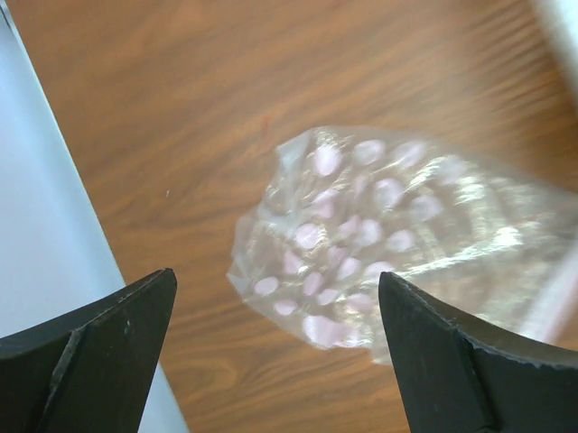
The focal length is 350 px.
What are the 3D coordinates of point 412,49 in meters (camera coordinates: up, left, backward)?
(0.158, -0.109, -0.324)

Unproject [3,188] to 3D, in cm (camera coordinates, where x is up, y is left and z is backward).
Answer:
(3.3, 30.7, -36.6)

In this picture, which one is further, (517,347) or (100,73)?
(100,73)

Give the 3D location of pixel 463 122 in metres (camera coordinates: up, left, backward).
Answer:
(0.091, -0.157, -0.326)

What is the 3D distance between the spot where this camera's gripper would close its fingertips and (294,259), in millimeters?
213

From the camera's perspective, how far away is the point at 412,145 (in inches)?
11.95

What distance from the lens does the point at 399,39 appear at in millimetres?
324

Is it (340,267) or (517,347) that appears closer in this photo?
(517,347)

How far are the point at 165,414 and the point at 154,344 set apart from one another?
395 mm

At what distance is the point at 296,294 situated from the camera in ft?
1.19

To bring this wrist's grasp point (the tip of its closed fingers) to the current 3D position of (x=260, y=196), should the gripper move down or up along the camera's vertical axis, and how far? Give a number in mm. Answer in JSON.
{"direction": "up", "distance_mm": 49}

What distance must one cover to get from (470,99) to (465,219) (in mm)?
112

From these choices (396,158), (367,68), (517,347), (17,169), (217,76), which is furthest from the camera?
(17,169)

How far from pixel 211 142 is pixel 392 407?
35.2 cm

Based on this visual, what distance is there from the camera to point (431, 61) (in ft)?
1.06

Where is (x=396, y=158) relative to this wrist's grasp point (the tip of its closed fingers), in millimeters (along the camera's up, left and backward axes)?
(77, -96, -156)

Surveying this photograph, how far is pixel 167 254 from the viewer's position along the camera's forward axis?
40.6 centimetres

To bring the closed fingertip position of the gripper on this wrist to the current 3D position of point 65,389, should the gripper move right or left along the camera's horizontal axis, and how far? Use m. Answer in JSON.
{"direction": "left", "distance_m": 0.042}

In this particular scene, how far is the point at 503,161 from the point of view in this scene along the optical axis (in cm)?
32.5

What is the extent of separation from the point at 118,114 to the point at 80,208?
0.430 ft

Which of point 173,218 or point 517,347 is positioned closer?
point 517,347

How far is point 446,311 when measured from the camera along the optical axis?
0.321 ft

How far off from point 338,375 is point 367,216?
0.628 feet

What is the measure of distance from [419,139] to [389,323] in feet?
0.82

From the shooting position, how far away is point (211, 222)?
1.277 ft

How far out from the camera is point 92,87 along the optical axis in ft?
1.27

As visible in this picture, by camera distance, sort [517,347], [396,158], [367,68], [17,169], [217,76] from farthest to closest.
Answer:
[17,169] > [217,76] > [367,68] > [396,158] > [517,347]
